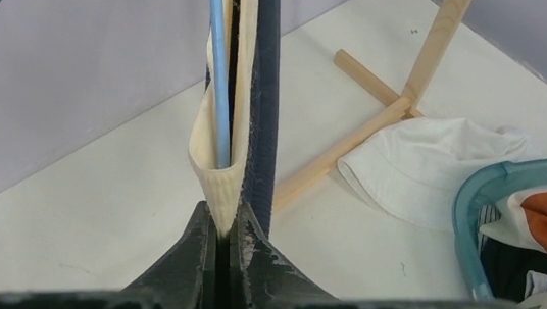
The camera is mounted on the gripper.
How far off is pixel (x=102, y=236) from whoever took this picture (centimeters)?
It's 55.0 centimeters away.

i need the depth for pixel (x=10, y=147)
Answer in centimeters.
Close to 53.3 centimeters.

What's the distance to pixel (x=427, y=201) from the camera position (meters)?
Somewhere near 0.569 meters.

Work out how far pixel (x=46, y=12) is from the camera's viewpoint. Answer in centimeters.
It's roughly 44.3 centimeters from the lens.

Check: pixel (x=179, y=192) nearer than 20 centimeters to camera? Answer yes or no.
no

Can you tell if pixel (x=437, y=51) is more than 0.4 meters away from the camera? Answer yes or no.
yes

